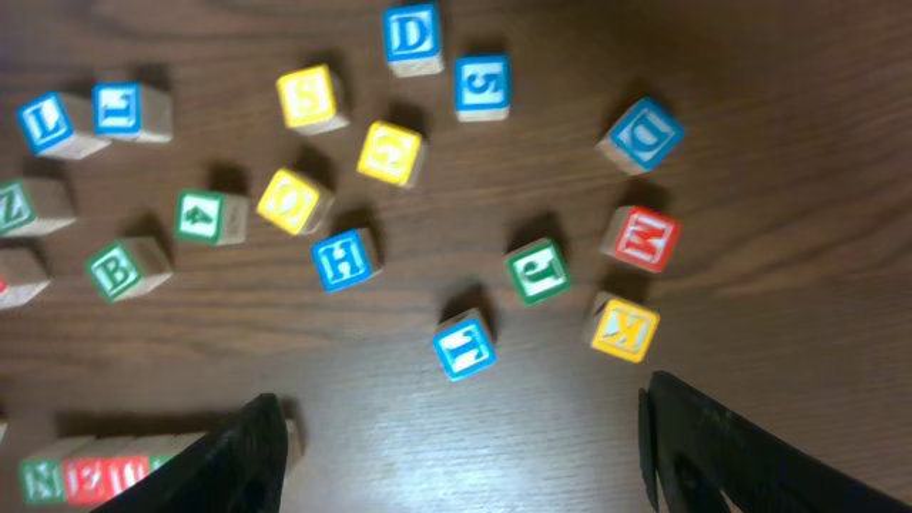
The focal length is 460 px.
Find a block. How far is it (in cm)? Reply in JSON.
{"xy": [644, 136], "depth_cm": 25.7}
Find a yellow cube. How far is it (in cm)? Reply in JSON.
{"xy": [391, 161], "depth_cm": 27.0}
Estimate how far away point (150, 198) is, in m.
0.32
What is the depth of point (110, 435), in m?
0.33
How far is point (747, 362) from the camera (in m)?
0.29
